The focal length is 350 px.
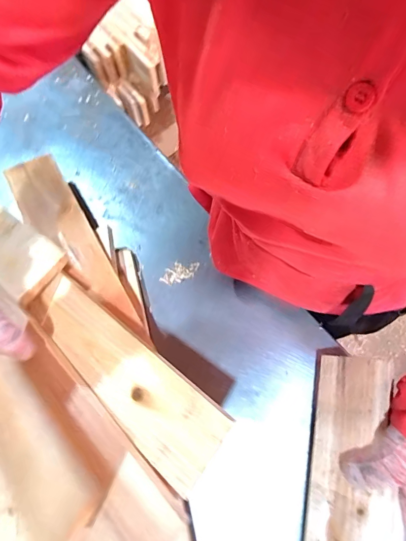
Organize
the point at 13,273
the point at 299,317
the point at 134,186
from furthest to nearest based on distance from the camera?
the point at 134,186
the point at 299,317
the point at 13,273

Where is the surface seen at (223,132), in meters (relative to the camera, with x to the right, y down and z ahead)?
(0.011, -0.073, 0.189)

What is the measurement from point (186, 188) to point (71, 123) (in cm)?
26.1

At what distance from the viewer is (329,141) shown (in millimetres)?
173

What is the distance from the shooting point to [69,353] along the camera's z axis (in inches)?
15.43

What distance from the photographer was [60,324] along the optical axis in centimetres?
41.3

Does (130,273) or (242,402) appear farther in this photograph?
(130,273)

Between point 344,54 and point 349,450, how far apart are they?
0.366m

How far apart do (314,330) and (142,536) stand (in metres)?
0.309

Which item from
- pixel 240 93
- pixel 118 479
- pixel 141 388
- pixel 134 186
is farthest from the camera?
pixel 134 186

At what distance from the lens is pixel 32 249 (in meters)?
0.441

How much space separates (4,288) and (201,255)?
26.0 centimetres

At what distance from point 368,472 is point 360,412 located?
0.059m

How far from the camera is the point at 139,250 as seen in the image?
0.543m

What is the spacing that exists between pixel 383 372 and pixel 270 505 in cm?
20.2

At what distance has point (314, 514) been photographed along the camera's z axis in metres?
0.372

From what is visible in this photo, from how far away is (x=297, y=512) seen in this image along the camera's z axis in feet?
1.322

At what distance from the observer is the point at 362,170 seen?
0.178 metres

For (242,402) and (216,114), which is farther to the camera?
(242,402)

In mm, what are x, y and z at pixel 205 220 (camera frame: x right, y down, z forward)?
(3, -77, 547)

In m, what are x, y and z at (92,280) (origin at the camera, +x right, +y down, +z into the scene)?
(-0.142, 0.012, 0.458)

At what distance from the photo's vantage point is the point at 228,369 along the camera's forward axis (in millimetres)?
470
